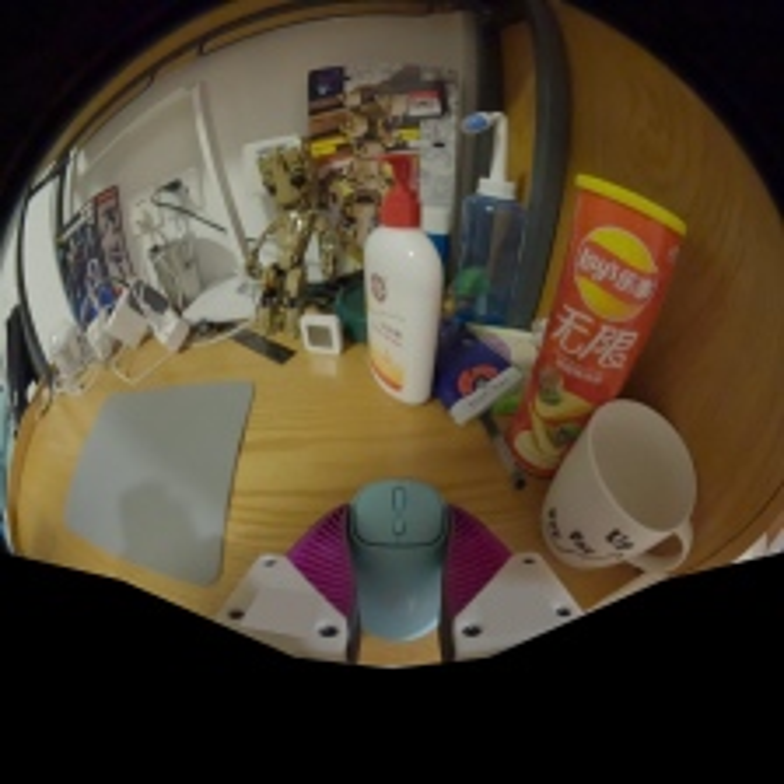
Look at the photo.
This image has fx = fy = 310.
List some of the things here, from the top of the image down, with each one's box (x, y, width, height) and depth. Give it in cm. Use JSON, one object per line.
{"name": "blue transparent bottle", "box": [452, 112, 73, 214], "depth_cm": 32.0}
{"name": "gold robot figurine", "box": [245, 144, 91, 192], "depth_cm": 26.9}
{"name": "white pump bottle", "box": [364, 154, 80, 252], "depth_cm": 19.0}
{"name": "gold robot figurine", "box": [332, 154, 64, 112], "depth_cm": 33.5}
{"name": "red chip canister", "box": [508, 175, 178, 301], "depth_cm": 10.2}
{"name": "white power adapter", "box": [130, 280, 59, 74], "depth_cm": 32.5}
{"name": "small white square device", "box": [301, 315, 42, 39], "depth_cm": 31.9}
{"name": "white mug", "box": [542, 399, 154, 175], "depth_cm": 16.9}
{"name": "black pen", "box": [480, 410, 45, 80], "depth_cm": 23.8}

